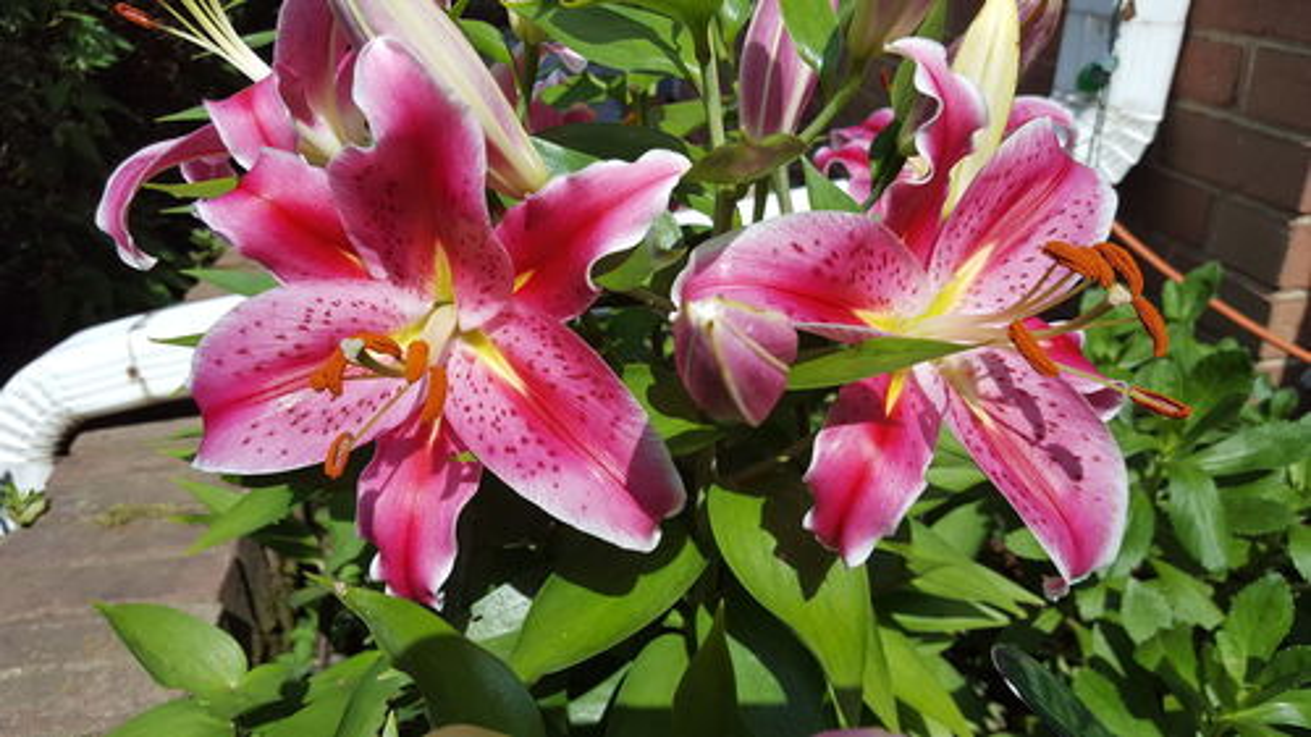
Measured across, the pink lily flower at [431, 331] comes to 7.1 in.
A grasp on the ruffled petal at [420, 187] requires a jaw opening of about 1.9 in.
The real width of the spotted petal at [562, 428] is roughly 1.9 in.
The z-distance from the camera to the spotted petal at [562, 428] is 21.0 in.
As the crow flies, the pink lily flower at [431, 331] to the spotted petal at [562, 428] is 2.6 in.
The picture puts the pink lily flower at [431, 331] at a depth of 22.2 in.
